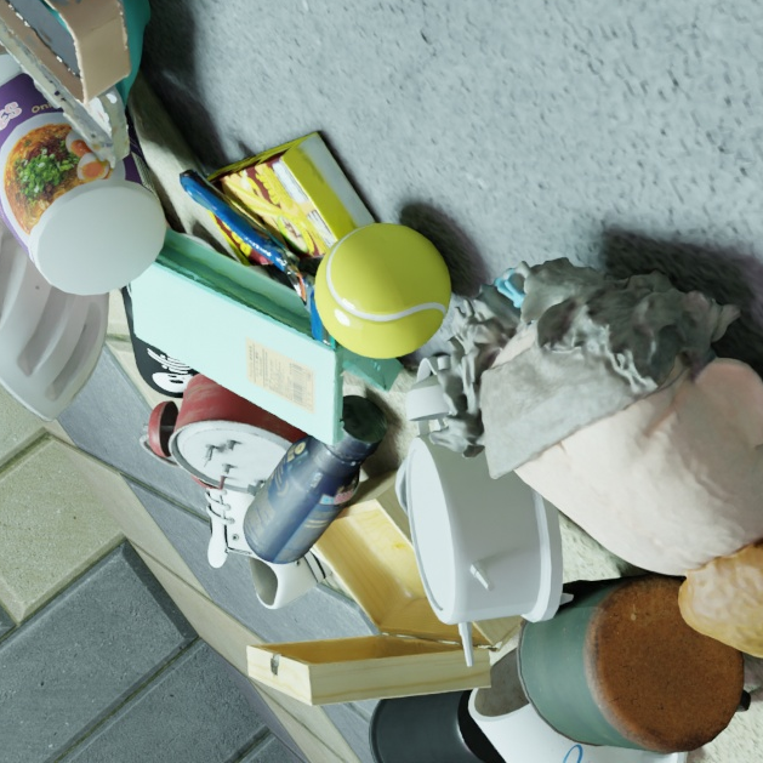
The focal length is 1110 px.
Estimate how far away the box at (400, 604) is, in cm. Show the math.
Edges: (247, 675), (408, 534)
Physical size ≈ 16.0 cm
Apparent size = √((408 - 247)² + (675 - 534)²) = 214 px
Depth = focal length × physical size / apparent size = 1110 × 16.0 / 214 = 83.0 cm
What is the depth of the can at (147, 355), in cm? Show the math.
Edges: (166, 233), (181, 397)
Physical size ≈ 12.5 cm
Apparent size = √((181 - 166)² + (397 - 233)²) = 165 px
Depth = focal length × physical size / apparent size = 1110 × 12.5 / 165 = 84.1 cm
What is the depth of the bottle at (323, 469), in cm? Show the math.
Edges: (374, 402), (257, 558)
Physical size ≈ 13.7 cm
Apparent size = √((374 - 257)² + (558 - 402)²) = 195 px
Depth = focal length × physical size / apparent size = 1110 × 13.7 / 195 = 78.0 cm
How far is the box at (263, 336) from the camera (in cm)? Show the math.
Edges: (158, 254), (392, 386)
Physical size ≈ 16.6 cm
Apparent size = √((392 - 158)² + (386 - 254)²) = 269 px
Depth = focal length × physical size / apparent size = 1110 × 16.6 / 269 = 68.5 cm
